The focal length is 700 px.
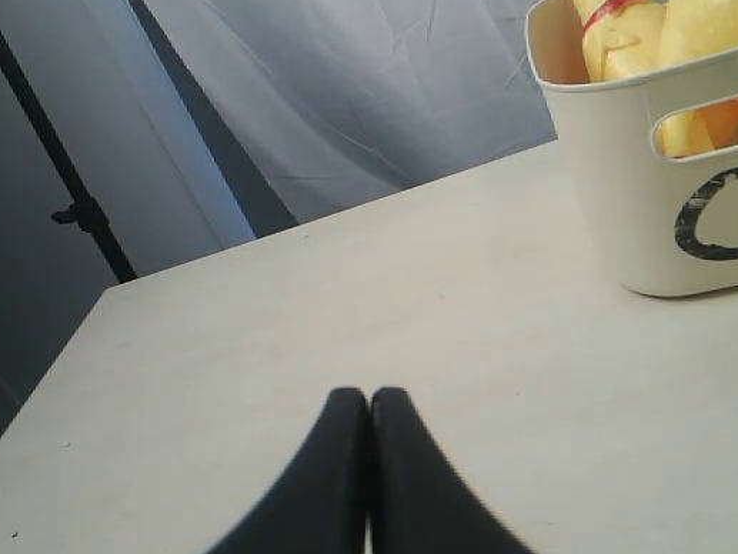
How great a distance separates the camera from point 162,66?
1.02m

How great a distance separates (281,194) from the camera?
103.1 centimetres

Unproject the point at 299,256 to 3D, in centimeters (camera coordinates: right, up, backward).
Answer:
(-6.7, 2.0, -66.7)

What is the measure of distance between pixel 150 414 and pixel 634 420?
1.138 feet

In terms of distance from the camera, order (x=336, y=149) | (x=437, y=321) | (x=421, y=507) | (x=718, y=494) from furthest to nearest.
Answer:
(x=336, y=149), (x=437, y=321), (x=718, y=494), (x=421, y=507)

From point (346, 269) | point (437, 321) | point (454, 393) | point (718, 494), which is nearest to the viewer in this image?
point (718, 494)

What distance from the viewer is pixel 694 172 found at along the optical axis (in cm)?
36.4

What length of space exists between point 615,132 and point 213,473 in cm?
31.3

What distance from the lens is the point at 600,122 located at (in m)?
0.36

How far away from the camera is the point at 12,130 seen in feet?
3.65

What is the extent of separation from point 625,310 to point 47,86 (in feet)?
3.14

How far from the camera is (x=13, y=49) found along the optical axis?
0.80 metres

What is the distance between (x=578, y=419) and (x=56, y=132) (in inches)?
26.87

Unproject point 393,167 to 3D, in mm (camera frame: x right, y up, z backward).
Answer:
(33, 150, -956)

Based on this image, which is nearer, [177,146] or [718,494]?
[718,494]

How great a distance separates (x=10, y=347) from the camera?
1392mm

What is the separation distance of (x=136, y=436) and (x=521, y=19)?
576 millimetres

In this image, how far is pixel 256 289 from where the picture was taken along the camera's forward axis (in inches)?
25.39

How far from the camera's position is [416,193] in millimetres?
687

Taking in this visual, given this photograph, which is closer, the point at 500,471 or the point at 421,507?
the point at 421,507

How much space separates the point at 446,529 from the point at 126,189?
117.8 centimetres

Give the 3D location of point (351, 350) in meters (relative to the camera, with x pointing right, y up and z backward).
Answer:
(-0.012, -0.053, -0.506)

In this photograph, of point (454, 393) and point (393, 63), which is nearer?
point (454, 393)
